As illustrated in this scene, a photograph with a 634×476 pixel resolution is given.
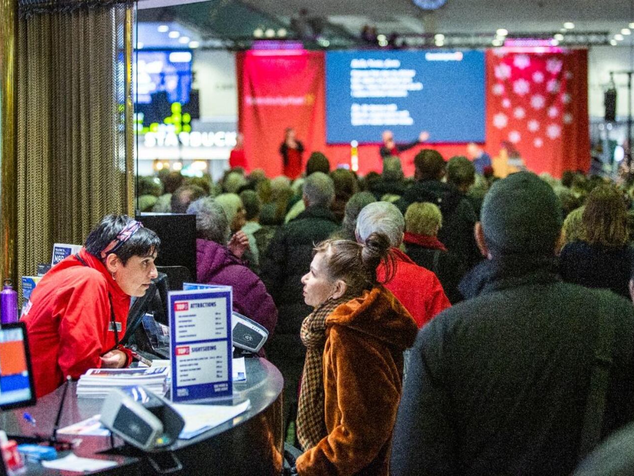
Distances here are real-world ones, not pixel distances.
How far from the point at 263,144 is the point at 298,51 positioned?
1.74 metres

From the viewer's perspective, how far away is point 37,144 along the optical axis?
14.3 feet

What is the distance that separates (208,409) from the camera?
8.57 ft

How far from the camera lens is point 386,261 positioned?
3001 mm

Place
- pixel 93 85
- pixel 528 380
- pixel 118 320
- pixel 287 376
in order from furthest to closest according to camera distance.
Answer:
pixel 287 376 > pixel 93 85 > pixel 118 320 > pixel 528 380

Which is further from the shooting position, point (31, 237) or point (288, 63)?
point (288, 63)

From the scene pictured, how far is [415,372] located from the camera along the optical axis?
6.45 feet

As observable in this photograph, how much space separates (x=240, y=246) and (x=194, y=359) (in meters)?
2.27

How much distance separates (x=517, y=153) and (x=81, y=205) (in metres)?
12.3

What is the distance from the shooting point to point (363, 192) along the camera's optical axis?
503 centimetres

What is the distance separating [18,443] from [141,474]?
0.36 m

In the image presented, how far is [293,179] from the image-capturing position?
14851 mm

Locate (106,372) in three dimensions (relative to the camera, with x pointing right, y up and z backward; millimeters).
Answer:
(-687, -437, -2891)

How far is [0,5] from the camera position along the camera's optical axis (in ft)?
13.6

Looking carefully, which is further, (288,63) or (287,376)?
(288,63)

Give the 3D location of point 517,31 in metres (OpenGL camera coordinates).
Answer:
(4.14, 4.24, -18.29)

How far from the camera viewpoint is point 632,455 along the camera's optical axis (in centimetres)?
99

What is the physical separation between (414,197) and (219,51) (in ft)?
42.5

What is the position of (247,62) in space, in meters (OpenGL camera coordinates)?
(-1.22, 3.10, -15.68)

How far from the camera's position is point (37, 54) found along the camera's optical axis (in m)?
4.33

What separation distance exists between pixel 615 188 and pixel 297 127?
1120 cm

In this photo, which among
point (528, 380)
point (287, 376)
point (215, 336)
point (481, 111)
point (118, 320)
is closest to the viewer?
point (528, 380)

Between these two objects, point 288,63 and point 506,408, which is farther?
point 288,63
